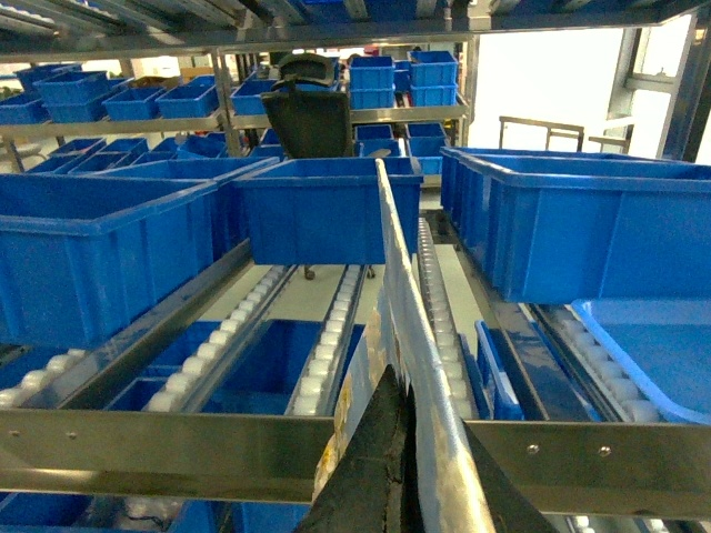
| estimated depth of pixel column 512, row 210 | 569 millimetres. |
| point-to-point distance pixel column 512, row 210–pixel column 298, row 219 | 401 millimetres. |
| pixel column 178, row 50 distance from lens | 1120 millimetres. |
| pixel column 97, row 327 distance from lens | 530 millimetres. |
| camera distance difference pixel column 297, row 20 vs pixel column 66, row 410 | 600 millimetres. |
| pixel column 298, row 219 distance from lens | 822 millimetres. |
